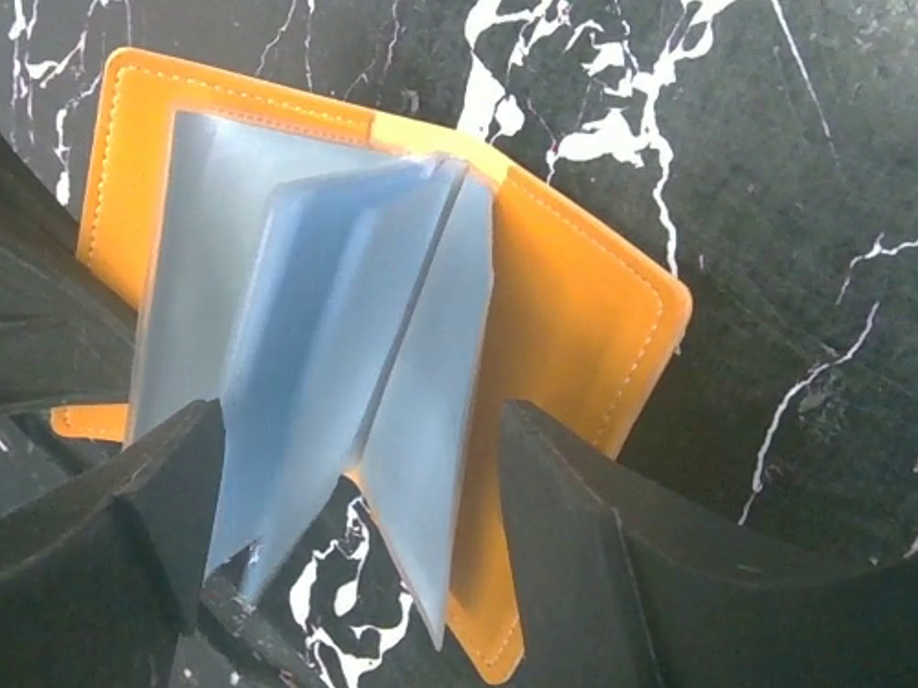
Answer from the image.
the small orange folding card holder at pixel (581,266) lateral position vs fingertips: right by 4 cm
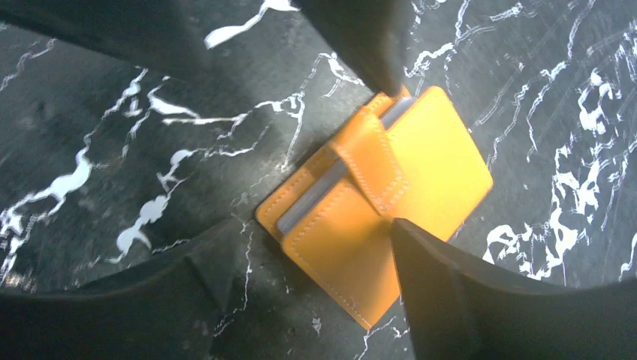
the card holder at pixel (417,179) lateral position vs fingertips: right by 5 cm
